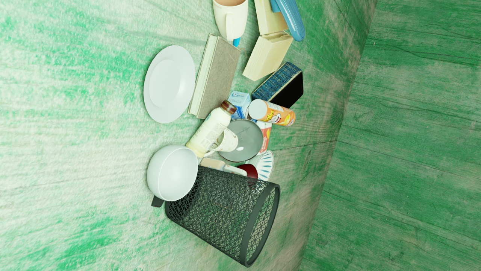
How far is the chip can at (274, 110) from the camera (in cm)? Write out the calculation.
Edge pixels: (248, 106), (294, 121)
True span across the line of sight ≈ 15.7 cm
Span in pixels = √((294 - 248)² + (121 - 106)²) = 48 px
Focal length ≈ 340 px
Depth = focal length × true span / span in pixels = 340 × 15.7 / 48 = 111.2 cm
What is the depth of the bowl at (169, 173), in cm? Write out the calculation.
Edge pixels: (172, 144), (172, 201)
True span across the line of sight ≈ 13.4 cm
Span in pixels = 201 - 144 = 57 px
Depth = focal length × true span / span in pixels = 340 × 13.4 / 57 = 79.9 cm
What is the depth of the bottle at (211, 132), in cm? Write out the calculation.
Edge pixels: (231, 103), (194, 152)
True span across the line of sight ≈ 15.8 cm
Span in pixels = √((231 - 194)² + (152 - 103)²) = 61 px
Depth = focal length × true span / span in pixels = 340 × 15.8 / 61 = 88.1 cm
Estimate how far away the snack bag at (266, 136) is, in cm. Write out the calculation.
Edge pixels: (264, 121), (258, 155)
True span across the line of sight ≈ 11.5 cm
Span in pixels = √((264 - 258)² + (155 - 121)²) = 35 px
Depth = focal length × true span / span in pixels = 340 × 11.5 / 35 = 111.7 cm
